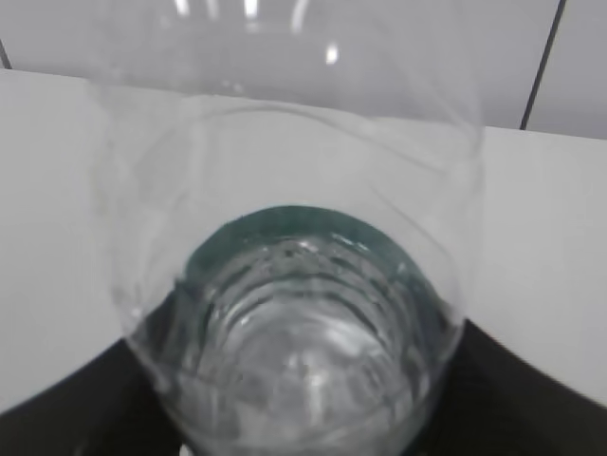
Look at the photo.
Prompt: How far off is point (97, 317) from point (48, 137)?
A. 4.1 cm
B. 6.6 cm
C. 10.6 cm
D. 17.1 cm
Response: D

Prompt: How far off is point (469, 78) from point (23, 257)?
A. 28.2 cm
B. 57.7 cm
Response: A

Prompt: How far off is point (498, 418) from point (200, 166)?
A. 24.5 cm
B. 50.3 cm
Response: A

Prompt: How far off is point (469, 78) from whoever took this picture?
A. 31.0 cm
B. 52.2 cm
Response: A

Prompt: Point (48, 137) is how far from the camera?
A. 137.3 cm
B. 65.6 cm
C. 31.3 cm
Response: C

